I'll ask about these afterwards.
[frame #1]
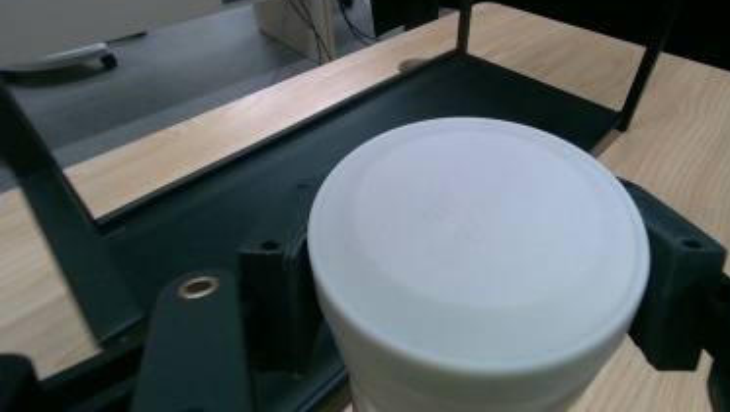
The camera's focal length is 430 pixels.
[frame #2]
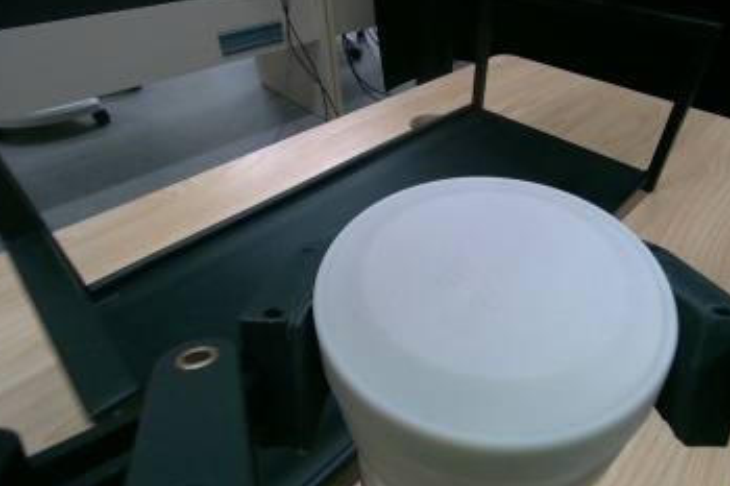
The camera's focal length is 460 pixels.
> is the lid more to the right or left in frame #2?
right
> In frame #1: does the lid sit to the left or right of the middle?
right
